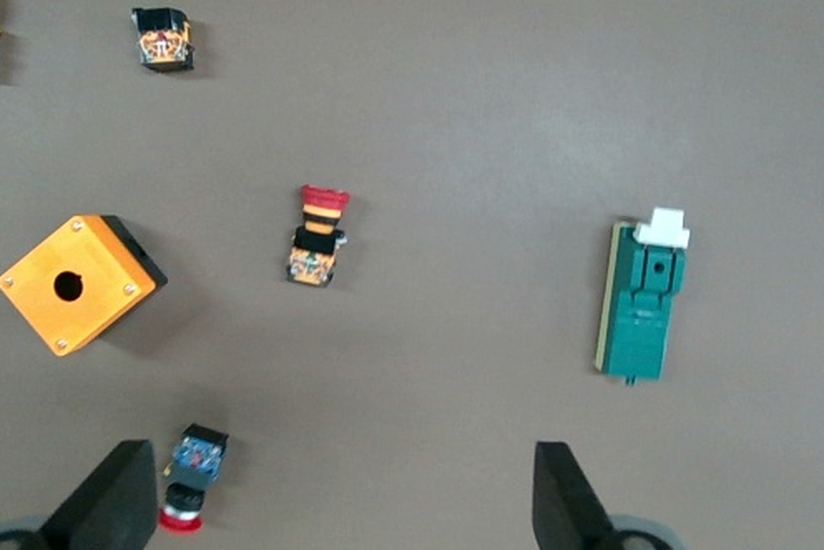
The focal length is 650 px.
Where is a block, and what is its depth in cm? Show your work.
Position in the image: (88, 273)
Opposite edges: (29, 322), (133, 238)
Apparent size = √((133 − 29)² + (322 − 238)²) = 134 px
Real size ≈ 9.4 cm
Depth = focal length × real size / apparent size = 650 × 9.4 / 134 = 45.6 cm
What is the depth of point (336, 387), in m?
0.528
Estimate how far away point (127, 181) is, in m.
0.515
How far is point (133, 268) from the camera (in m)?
0.473
